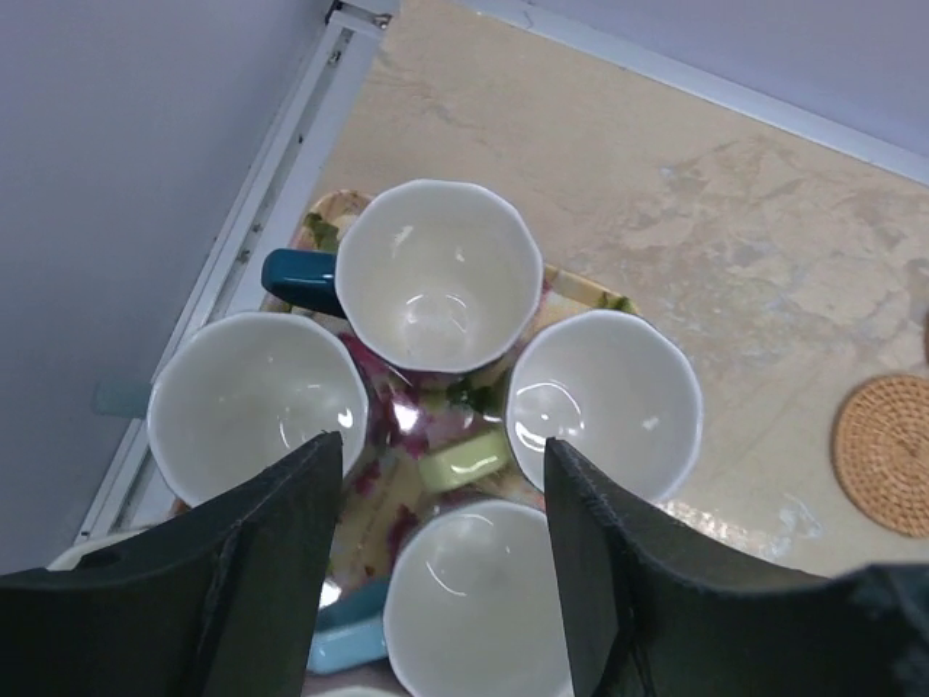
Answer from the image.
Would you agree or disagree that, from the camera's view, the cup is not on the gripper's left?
Disagree

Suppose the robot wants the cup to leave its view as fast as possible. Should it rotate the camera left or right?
Right

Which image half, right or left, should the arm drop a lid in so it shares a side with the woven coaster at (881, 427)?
Right

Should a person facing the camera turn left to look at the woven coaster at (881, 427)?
Yes

